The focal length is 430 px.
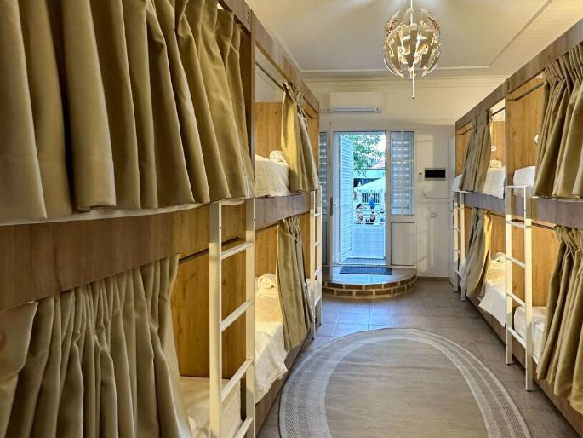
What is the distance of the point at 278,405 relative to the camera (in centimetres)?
259

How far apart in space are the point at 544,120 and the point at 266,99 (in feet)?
13.0

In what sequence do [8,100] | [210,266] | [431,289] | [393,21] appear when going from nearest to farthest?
1. [8,100]
2. [210,266]
3. [393,21]
4. [431,289]

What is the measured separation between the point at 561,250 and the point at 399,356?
1456 millimetres

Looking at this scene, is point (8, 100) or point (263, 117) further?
point (263, 117)

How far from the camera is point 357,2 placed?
140 inches

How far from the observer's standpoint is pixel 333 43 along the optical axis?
4.54 meters

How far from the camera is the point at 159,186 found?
1.11 meters

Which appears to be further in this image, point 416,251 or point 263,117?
point 416,251

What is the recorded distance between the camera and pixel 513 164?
126 inches

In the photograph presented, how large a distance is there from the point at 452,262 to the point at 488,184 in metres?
2.20

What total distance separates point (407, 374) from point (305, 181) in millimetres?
1554

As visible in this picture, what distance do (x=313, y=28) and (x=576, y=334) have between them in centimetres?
336

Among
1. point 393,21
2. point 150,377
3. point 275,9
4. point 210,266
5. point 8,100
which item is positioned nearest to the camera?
point 8,100

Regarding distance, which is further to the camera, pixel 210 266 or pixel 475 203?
pixel 475 203

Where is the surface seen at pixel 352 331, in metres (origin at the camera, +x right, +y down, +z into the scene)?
(0.57, 1.03, 3.95)

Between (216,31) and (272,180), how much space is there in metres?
0.98

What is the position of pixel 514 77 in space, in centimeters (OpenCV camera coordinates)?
(160, -101, 306)

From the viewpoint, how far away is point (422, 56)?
261 centimetres

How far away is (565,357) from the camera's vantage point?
2.04 metres

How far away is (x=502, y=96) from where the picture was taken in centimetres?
333

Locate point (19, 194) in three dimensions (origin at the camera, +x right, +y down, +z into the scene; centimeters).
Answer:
(-39, -3, 62)

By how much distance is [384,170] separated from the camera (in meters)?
6.19
